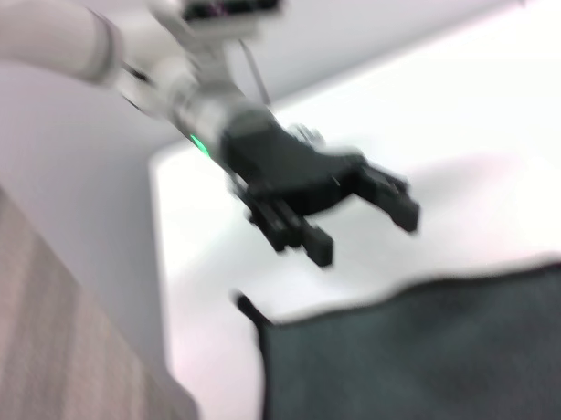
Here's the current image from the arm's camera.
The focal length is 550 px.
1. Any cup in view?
nope
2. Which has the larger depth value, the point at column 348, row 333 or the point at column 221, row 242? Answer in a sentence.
For the point at column 348, row 333 versus the point at column 221, row 242, the deeper object is the point at column 221, row 242.
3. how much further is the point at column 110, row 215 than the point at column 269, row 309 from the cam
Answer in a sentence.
Taking the point at column 269, row 309 as the reference, the point at column 110, row 215 is farther away by 13.6 inches.
